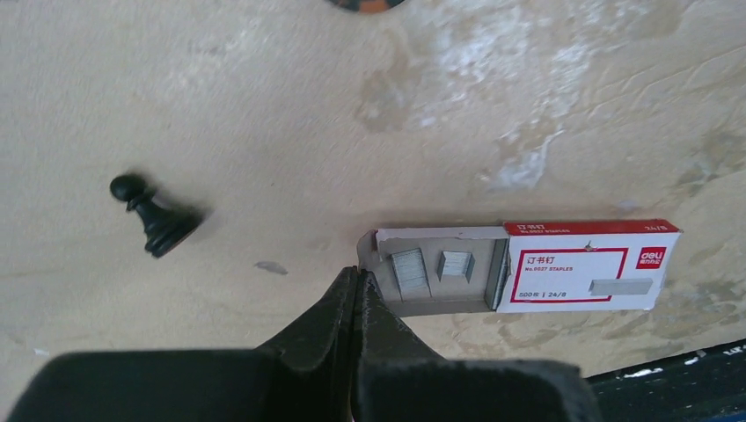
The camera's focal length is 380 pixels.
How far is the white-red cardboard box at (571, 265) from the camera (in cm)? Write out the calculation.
Real size: about 6.3 cm
Endpoints: (508, 267), (667, 264)
Apparent size = sqrt((667 - 508)^2 + (267 - 264)^2) = 159 px
Distance = focal length * real size / apparent size = 380 * 6.3 / 159 = 15.1 cm
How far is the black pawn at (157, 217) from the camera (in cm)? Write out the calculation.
Real size: about 3.4 cm
Endpoints: (117, 176), (181, 241)
Apparent size = sqrt((181 - 117)^2 + (241 - 176)^2) = 91 px
Distance = focal length * real size / apparent size = 380 * 3.4 / 91 = 14.2 cm
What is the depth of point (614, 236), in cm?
14.4
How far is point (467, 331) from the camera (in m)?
0.189
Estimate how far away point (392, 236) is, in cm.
14.9
